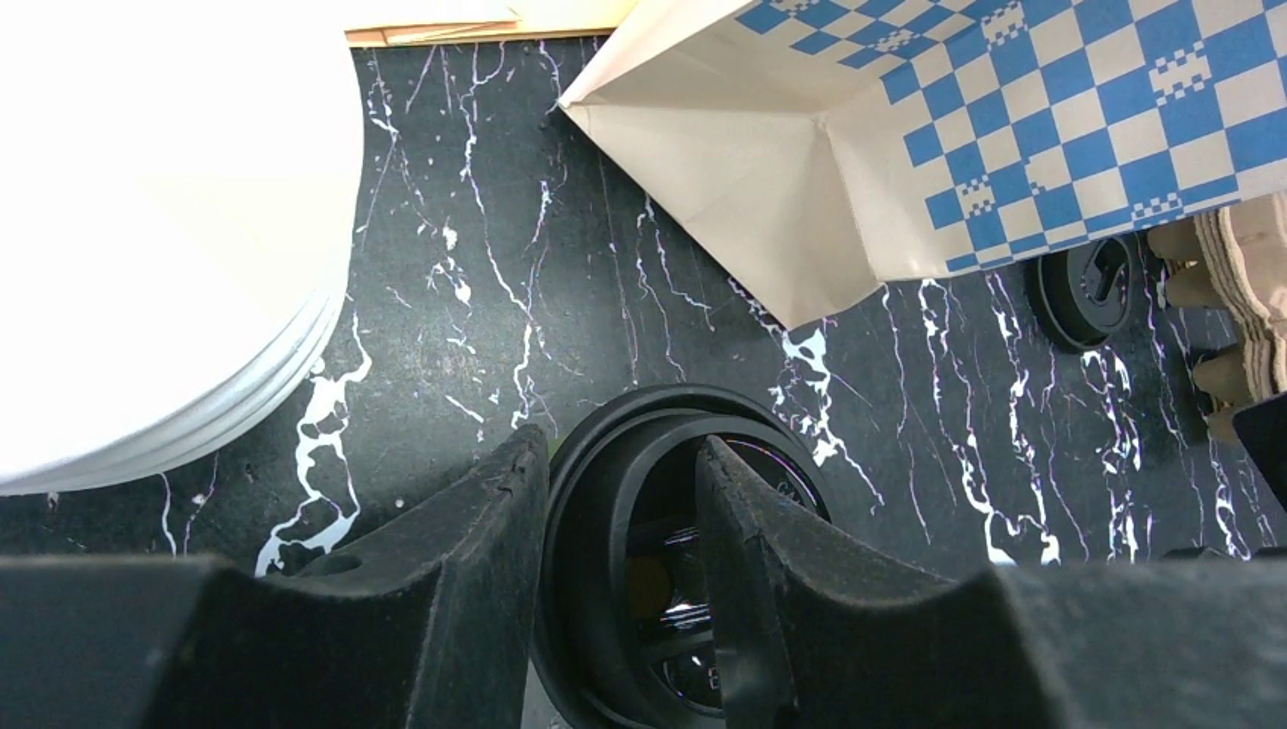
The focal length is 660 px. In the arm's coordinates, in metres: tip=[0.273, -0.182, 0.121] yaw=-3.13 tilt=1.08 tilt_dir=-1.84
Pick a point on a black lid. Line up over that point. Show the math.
Black lid: pixel (653, 562)
Spot straight below the gripper: (621, 448)
Offset right in the picture ≈ 0.009 m
Offset up in the picture ≈ -0.025 m
Picture right, in the arm's axes = (cos(yaw), sin(yaw)) = (cos(-3.13), sin(-3.13)) = (-1.000, -0.012)
Picture up, in the arm's axes = (-sin(yaw), cos(yaw)) = (0.012, -1.000)
Move = offset right * picture right + offset up * picture up = 0.009 * (-1.000, -0.012) + (-0.025) * (0.012, -1.000) = (-0.009, 0.025) m
Goal = tip + move = (0.273, -0.182) + (-0.009, 0.025) = (0.264, -0.157) m
Length of the move = sqrt((-0.009)^2 + 0.025^2) = 0.027 m
Lined up already (within 0.02 m)? 0.027 >= 0.02, so no
